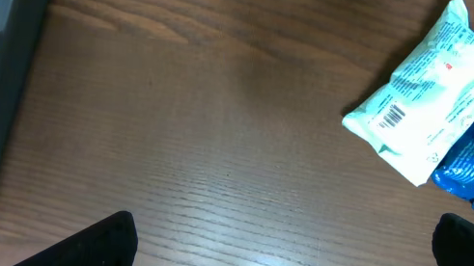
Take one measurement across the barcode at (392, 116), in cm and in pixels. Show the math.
True size ≈ 1.9 cm
Edges: (384, 127), (400, 107)
Apparent size = √((400 - 384)² + (127 - 107)²) = 26 px
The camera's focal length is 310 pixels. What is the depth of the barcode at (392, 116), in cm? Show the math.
Depth = focal length × true size / apparent size = 310 × 1.9 / 26 = 22.7 cm
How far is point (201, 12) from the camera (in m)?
0.260
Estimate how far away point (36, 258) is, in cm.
6.6
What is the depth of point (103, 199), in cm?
25.5
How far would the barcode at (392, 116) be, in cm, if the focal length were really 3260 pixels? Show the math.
Depth = focal length × true size / apparent size = 3260 × 1.9 / 26 = 238.2 cm
